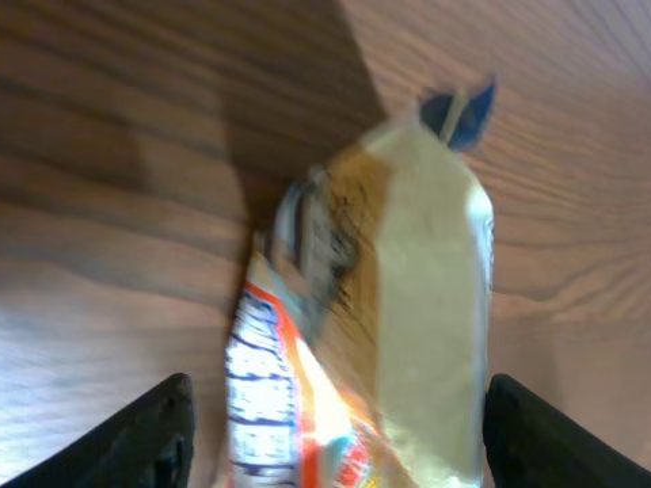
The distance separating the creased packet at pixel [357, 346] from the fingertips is 1.6 centimetres.
